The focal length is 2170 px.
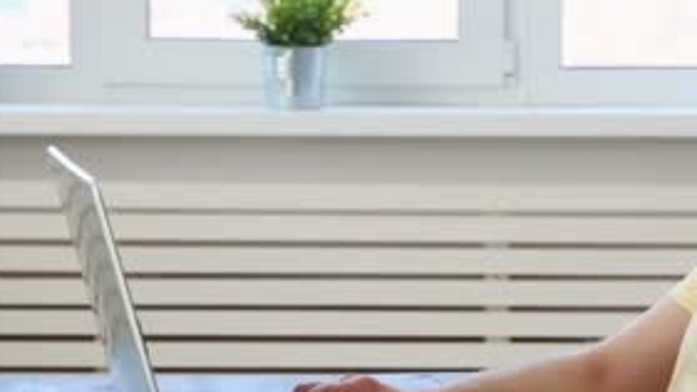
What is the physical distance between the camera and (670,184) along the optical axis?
338cm

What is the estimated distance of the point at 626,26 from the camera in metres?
3.46

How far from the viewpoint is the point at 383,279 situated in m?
3.28

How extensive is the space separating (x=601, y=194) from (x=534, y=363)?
1159 millimetres

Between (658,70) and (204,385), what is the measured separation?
151 centimetres

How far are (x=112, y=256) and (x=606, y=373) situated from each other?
72cm

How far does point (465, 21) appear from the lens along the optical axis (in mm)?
3430

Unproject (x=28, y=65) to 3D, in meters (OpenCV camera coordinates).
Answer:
(-0.51, -0.21, 3.47)

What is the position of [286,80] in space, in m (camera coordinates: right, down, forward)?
(-0.09, -0.17, 3.30)

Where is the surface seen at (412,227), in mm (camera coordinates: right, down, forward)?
(97, 46, 3249)

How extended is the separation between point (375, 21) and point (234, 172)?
335 mm

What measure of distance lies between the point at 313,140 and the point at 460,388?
54.4 inches

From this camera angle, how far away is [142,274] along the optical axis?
10.7ft

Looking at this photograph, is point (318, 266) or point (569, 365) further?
point (318, 266)

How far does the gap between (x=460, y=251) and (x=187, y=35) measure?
1.89ft

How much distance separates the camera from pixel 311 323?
129 inches

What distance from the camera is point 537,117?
3.27 m

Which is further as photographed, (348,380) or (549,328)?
(549,328)

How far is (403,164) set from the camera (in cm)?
337

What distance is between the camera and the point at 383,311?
3.28m
